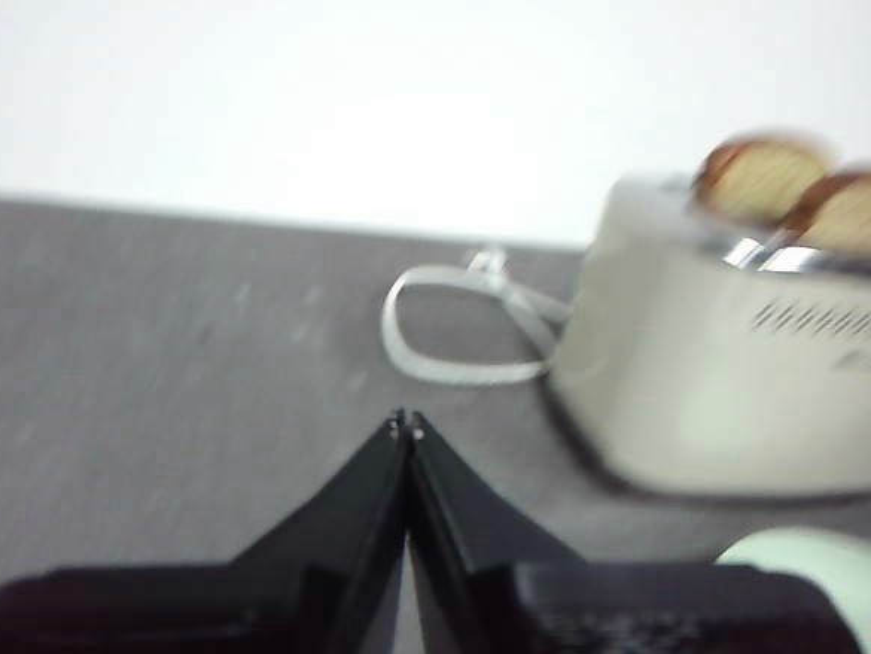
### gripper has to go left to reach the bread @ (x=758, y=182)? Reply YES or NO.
NO

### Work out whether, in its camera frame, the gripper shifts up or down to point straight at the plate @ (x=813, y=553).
down

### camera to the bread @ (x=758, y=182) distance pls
46.4 cm

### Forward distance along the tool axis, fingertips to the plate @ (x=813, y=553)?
20.9 cm

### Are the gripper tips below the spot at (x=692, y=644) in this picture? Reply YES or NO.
NO

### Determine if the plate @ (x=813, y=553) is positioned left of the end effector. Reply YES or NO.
NO

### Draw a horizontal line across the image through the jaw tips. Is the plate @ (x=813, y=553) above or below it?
below

